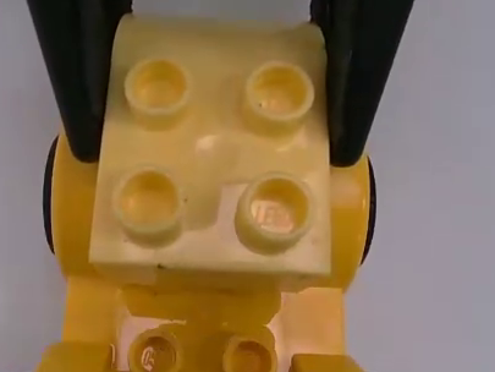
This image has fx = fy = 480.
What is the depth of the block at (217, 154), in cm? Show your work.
Real size ≈ 3.2 cm
Opposite edges: (102, 150), (328, 159)
Size in pixels = √((328 - 102)² + (159 - 150)²) = 226 px
Distance from the camera = focal length · real size / size in pixels = 480 · 3.2 / 226 = 6.8 cm
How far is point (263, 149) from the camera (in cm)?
6.7
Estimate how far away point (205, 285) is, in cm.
7.7
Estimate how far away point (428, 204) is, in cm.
11.6
